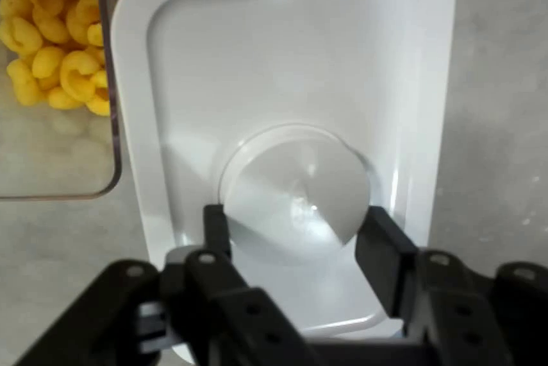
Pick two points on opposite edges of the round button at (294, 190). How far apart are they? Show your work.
Physical size: about 5.0 cm
Opposite edges: (275, 127), (316, 261)
Size in pixels = sqrt((316 - 275)^2 + (261 - 127)^2) = 140 px
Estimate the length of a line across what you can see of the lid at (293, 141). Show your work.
Physical size: about 10.8 cm
Opposite edges: (128, 141), (440, 141)
Size in pixels = 440 - 128 = 312 px
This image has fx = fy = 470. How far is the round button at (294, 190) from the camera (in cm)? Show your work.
Depth = focal length * physical size / size in pixels = 470 * 5.0 / 140 = 16.8 cm
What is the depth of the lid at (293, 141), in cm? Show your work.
Depth = focal length * physical size / size in pixels = 470 * 10.8 / 312 = 16.3 cm
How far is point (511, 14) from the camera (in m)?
0.376
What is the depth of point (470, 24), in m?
0.379
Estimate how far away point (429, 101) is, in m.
0.158
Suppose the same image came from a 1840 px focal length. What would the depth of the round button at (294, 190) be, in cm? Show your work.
Depth = focal length * physical size / size in pixels = 1840 * 5.0 / 140 = 65.7 cm
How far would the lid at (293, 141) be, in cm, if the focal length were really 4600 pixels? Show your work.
Depth = focal length * physical size / size in pixels = 4600 * 10.8 / 312 = 159.2 cm
